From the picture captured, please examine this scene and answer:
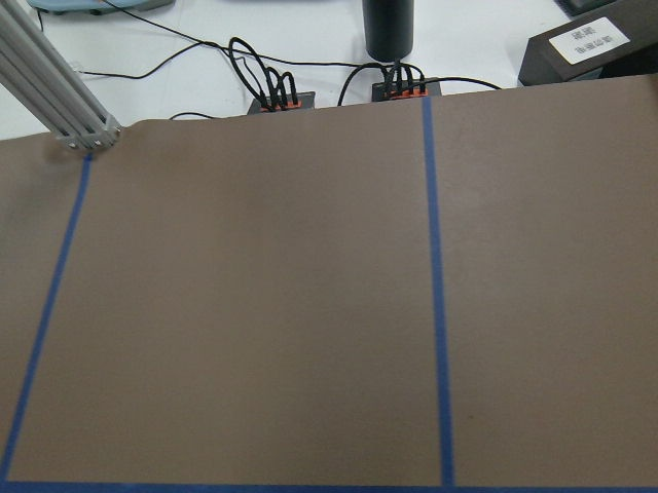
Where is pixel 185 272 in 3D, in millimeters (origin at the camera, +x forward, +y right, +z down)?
(491, -149, 29)

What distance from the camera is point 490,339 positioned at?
417mm

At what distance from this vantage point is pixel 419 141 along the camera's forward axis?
516 mm

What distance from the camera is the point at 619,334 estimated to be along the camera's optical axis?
40.3cm

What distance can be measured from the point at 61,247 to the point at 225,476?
313 millimetres

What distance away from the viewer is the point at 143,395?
1.451 feet

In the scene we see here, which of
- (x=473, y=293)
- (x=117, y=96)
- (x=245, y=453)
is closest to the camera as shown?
(x=245, y=453)

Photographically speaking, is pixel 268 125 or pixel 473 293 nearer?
pixel 473 293

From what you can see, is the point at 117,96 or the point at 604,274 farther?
the point at 117,96

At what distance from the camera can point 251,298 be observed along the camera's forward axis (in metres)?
0.468

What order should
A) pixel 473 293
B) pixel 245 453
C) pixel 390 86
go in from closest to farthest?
pixel 245 453 < pixel 473 293 < pixel 390 86

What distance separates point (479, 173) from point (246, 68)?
0.436m

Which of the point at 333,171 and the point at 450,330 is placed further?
the point at 333,171

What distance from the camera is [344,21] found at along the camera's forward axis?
755 millimetres

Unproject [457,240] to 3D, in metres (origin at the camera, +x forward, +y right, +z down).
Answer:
(0.461, 0.124, -0.004)

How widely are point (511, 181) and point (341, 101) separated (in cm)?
29.6

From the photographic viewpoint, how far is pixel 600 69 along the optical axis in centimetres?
57.3

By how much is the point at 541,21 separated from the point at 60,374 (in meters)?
0.770

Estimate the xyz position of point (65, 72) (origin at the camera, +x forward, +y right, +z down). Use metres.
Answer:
(0.489, -0.273, -0.179)

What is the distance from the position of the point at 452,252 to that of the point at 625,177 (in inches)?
7.31

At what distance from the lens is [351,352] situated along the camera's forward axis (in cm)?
43.1

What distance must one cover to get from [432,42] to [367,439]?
0.573 m

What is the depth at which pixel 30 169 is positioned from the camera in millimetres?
583
